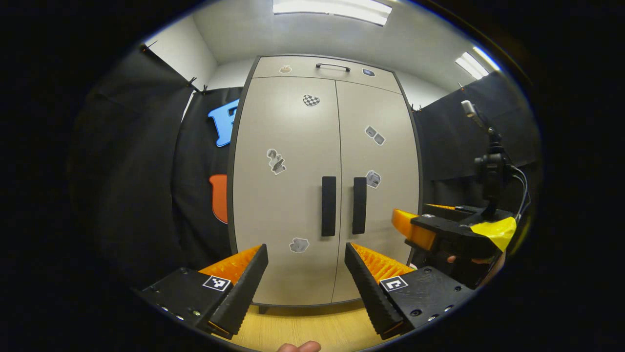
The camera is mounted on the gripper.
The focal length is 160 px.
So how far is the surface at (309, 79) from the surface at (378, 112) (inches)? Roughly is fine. 9in
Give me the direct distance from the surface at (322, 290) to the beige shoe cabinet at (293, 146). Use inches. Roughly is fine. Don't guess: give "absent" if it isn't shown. 18in
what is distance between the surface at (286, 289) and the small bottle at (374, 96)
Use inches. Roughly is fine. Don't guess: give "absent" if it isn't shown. absent
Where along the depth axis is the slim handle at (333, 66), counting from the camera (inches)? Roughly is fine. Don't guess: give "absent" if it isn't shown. 15in
